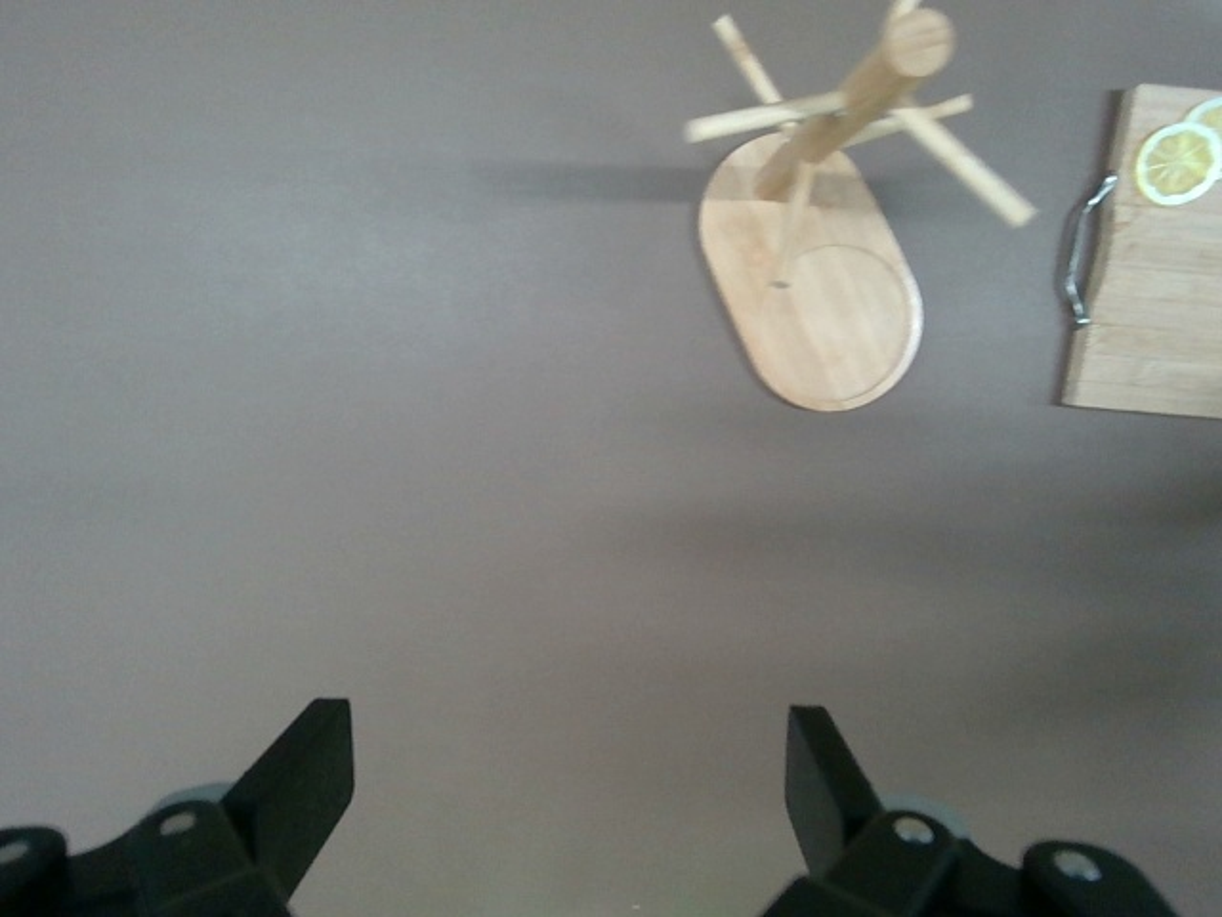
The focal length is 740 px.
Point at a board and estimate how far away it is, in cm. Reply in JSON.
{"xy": [829, 342], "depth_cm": 58.2}
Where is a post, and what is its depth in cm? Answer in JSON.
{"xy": [913, 48], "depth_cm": 28.1}
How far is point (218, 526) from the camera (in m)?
0.61
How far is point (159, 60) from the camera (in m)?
0.55
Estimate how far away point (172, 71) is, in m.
0.55
